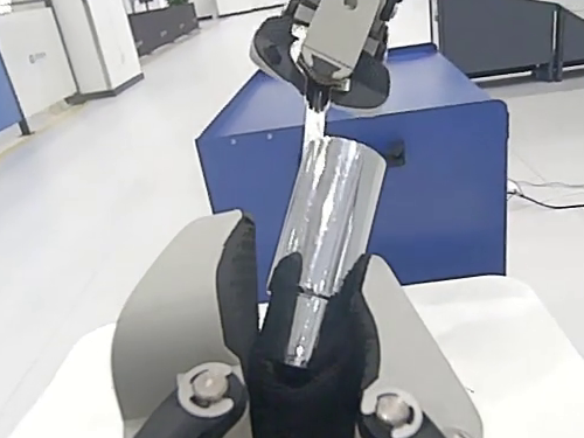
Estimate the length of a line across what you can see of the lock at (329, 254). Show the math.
Physical size ≈ 1.8 cm
Edge pixels: (281, 241), (356, 262)
Size in pixels = √((356 − 281)² + (262 − 241)²) = 78 px
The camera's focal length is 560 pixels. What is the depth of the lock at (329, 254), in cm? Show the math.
Distance = focal length × physical size ÷ size in pixels = 560 × 1.8 ÷ 78 = 12.9 cm
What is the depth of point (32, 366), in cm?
180.4
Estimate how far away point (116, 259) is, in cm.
244.5
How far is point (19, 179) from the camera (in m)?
3.886
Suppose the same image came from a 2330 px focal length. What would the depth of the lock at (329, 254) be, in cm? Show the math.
Distance = focal length × physical size ÷ size in pixels = 2330 × 1.8 ÷ 78 = 53.8 cm
